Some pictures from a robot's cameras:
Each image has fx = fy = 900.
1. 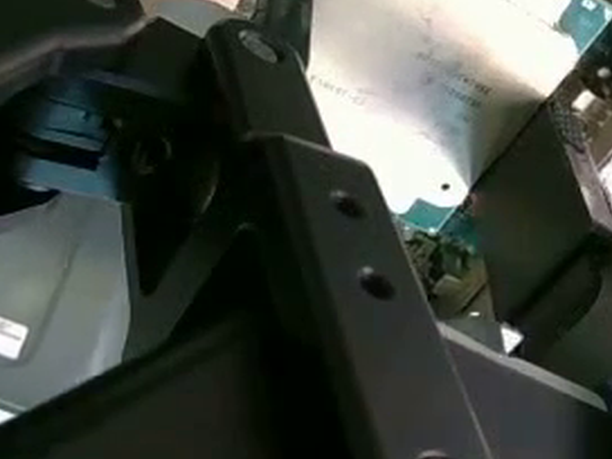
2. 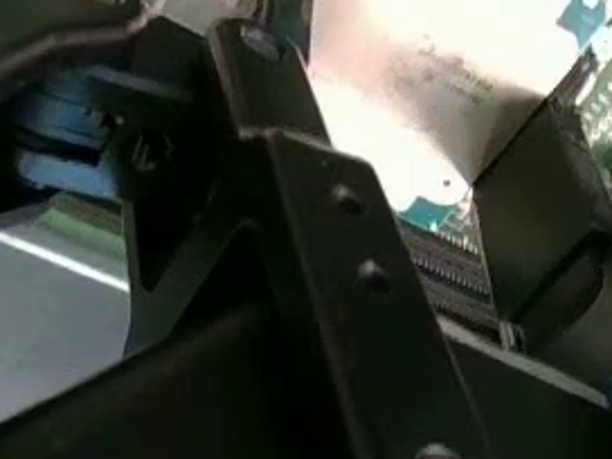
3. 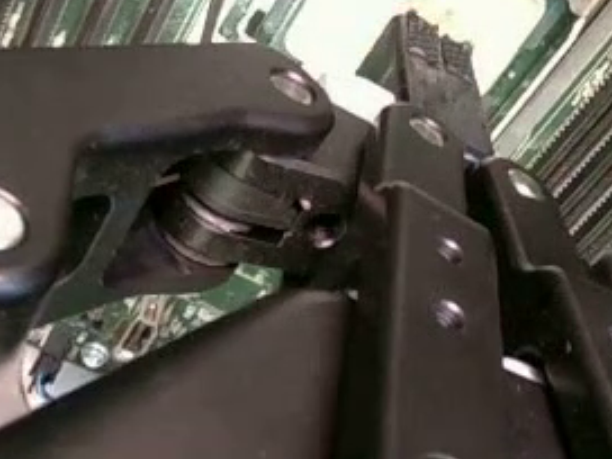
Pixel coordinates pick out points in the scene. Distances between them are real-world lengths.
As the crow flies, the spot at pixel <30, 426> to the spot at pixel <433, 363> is 35 mm.
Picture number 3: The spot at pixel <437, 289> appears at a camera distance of 91 mm.
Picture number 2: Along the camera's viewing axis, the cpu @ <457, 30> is 148 mm out.
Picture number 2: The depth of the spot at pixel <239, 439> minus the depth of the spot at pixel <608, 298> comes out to -48 mm.
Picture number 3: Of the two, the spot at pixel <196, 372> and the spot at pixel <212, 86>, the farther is the spot at pixel <212, 86>.
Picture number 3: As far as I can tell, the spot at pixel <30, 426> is 67 mm from the camera.
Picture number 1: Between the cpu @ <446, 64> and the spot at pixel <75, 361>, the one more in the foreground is the cpu @ <446, 64>.
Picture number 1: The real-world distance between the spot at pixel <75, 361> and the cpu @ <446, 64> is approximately 230 mm.
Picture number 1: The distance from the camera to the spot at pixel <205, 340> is 80 mm.
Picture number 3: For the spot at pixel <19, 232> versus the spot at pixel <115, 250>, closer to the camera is the spot at pixel <19, 232>.
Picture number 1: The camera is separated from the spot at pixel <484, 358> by 94 mm.
